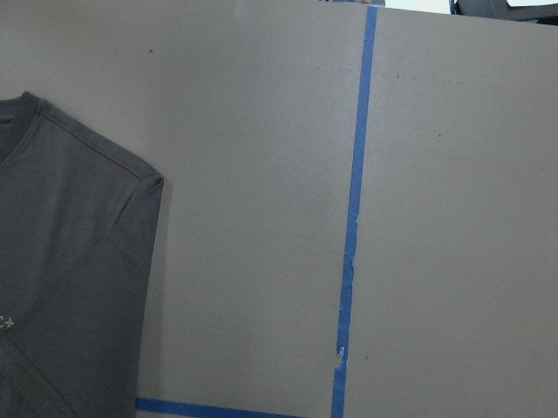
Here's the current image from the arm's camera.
The 3D distance between the surface at 208,213 and the surface at 406,150 comes to 196 millimeters.
The depth of the surface at 328,102 is 394 millimeters.
Seen from the camera, the surface at 390,63 lies at a depth of 405 millimeters.
Along the camera's viewing axis, the surface at 419,48 is 409 millimeters out.
The distance separating the surface at 328,102 and the surface at 390,63 is roughly 77 millimeters.
The distance between the lens and the surface at 208,213 is 368 millimeters.
